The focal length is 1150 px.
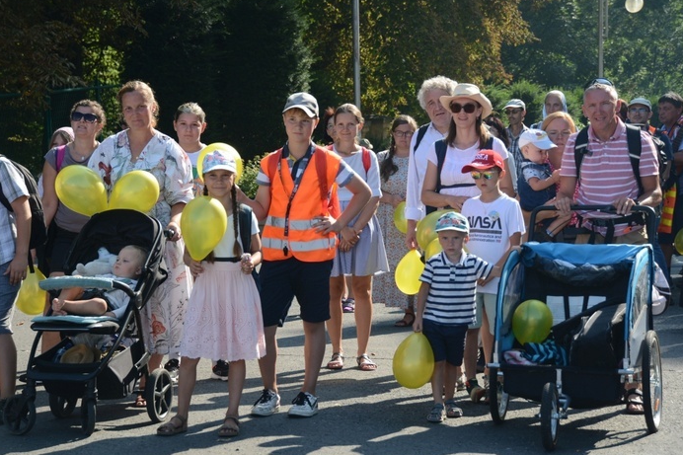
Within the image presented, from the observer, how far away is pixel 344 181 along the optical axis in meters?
7.72

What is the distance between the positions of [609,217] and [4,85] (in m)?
15.6

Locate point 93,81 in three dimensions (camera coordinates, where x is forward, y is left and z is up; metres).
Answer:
(25.32, 5.46, 3.21)

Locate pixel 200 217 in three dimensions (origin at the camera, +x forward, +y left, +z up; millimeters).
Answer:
(6937, 846, 59)

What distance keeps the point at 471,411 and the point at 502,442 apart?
2.85ft

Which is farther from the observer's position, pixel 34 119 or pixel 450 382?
pixel 34 119

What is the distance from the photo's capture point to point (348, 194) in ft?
32.5

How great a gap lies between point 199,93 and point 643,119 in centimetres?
1424

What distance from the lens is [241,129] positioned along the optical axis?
28152 mm

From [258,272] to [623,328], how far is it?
8.38ft

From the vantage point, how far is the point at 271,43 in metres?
27.7

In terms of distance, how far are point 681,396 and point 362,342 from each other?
2.51m

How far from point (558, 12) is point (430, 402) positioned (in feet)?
196

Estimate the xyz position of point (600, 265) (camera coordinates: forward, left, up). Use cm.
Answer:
(730, -164, -24)

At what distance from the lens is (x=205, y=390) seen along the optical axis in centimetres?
853

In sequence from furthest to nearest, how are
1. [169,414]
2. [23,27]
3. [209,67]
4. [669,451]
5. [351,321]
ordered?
[209,67] → [23,27] → [351,321] → [169,414] → [669,451]

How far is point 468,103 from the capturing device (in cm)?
822

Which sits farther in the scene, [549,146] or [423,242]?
[549,146]

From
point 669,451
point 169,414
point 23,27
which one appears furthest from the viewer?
point 23,27

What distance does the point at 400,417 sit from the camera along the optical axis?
757 cm

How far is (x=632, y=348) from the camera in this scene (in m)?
6.74

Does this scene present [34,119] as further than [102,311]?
Yes

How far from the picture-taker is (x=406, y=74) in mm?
33867
